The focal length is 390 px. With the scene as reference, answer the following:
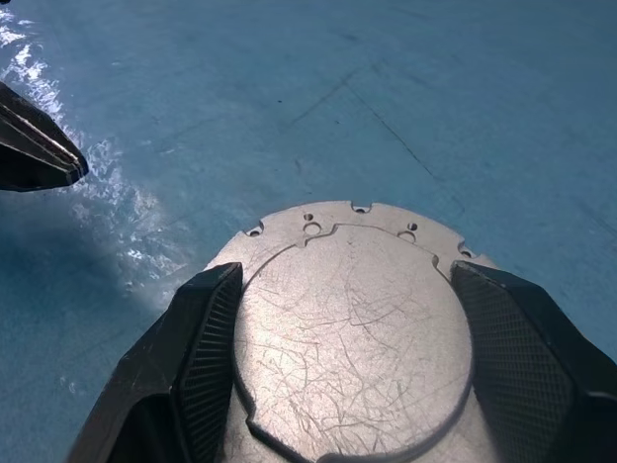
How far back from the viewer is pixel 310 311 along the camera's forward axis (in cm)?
9.3

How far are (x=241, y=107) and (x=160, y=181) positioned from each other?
0.206 feet

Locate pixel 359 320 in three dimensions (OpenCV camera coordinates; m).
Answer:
(0.012, 0.021, 0.091)

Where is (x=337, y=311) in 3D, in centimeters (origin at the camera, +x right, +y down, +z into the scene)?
(0.7, 1.9, 9.3)

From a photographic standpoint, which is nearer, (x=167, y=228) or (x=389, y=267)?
(x=389, y=267)

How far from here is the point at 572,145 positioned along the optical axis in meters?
0.20

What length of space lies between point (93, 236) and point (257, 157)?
3.13 inches

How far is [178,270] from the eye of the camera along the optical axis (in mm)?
149

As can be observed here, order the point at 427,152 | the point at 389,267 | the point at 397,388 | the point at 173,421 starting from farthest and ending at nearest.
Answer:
the point at 427,152 > the point at 389,267 > the point at 397,388 > the point at 173,421

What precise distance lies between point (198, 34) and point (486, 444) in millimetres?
273

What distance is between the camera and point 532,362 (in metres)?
0.07

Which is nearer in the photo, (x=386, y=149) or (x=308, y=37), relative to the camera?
(x=386, y=149)

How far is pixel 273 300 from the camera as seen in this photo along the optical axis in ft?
0.32

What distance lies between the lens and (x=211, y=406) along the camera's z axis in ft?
0.24

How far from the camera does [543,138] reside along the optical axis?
19.9cm

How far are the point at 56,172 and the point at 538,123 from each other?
22.0 centimetres

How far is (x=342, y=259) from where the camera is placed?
0.10 metres

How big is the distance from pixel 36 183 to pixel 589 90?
0.900 feet

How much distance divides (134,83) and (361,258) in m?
0.19

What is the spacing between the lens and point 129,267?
15.0cm

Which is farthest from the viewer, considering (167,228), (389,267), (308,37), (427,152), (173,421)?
(308,37)

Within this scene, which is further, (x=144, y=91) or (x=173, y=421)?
(x=144, y=91)

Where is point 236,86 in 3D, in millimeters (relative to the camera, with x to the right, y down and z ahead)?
(-41, -82, 220)
